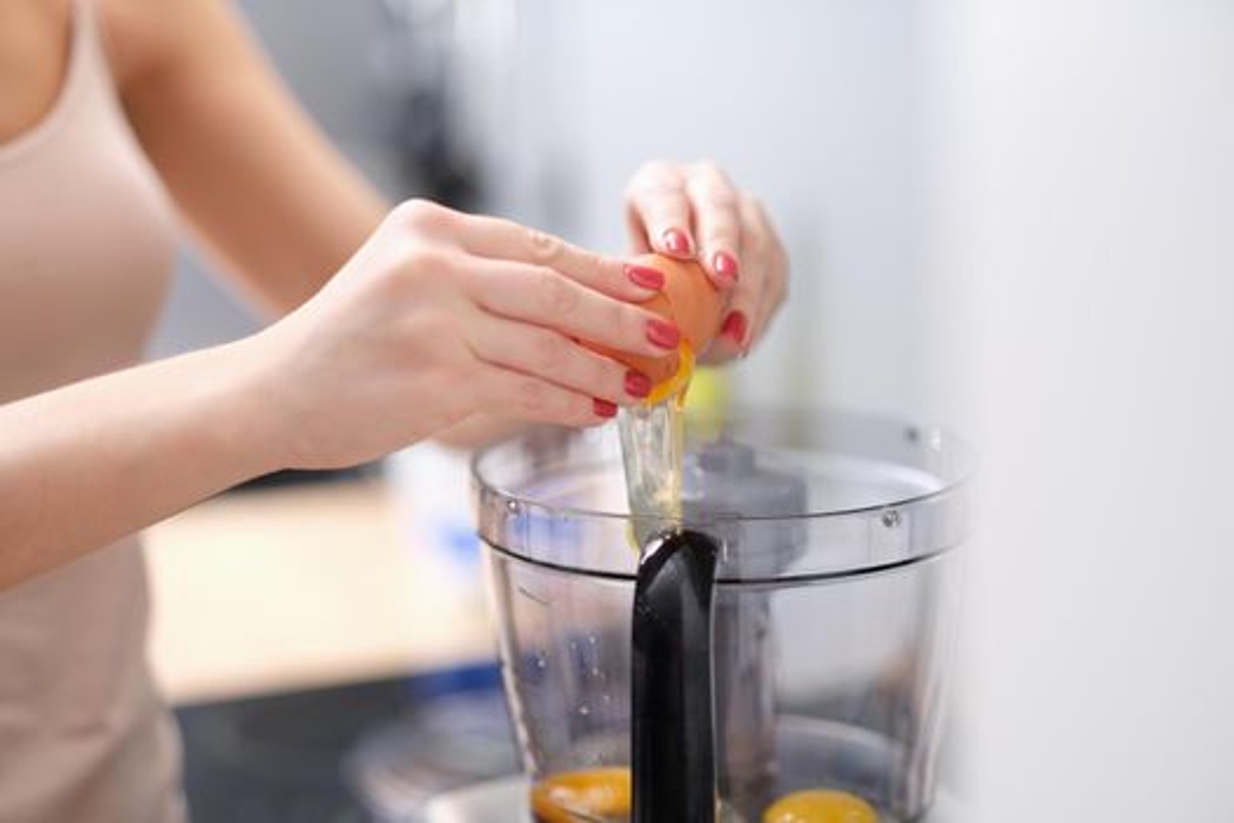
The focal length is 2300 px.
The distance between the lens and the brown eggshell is 91.2 cm.
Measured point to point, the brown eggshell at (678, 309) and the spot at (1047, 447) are 15.4 cm apart.
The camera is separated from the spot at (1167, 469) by 86.5 cm.
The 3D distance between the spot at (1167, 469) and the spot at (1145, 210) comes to 9.7 cm.
